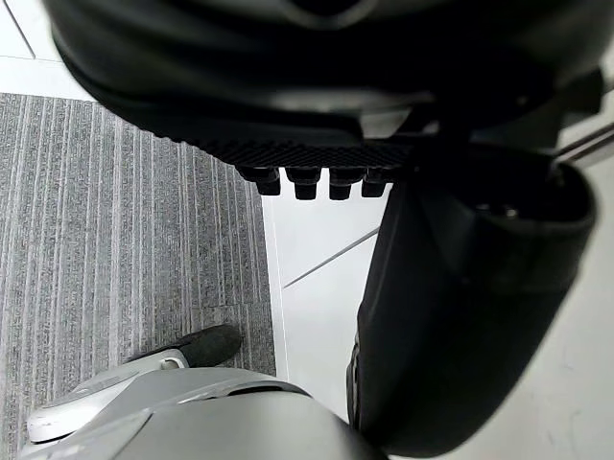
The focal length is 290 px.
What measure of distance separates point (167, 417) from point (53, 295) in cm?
57.9

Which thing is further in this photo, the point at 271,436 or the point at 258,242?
the point at 258,242

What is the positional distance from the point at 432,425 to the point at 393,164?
5.5 centimetres

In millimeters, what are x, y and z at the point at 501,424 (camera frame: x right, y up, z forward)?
(87, -86, 136)

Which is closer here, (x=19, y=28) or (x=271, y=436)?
(x=271, y=436)

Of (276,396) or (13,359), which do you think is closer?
(276,396)

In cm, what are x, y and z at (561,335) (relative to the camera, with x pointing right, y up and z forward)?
(9.5, -3.6, 11.2)

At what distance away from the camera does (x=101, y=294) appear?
1.617ft

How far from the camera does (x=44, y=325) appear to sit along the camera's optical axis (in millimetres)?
457

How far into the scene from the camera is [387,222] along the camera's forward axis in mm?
58

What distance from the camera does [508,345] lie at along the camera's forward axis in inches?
1.92

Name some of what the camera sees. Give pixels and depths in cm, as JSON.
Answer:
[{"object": "grey mat", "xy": [124, 221], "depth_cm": 53.1}]

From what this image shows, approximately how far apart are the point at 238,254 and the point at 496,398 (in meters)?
0.569

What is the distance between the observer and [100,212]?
20.55 inches

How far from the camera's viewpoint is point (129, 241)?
527 millimetres

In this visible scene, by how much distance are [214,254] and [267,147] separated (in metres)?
0.550

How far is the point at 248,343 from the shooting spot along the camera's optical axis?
0.555 meters

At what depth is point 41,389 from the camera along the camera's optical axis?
437mm
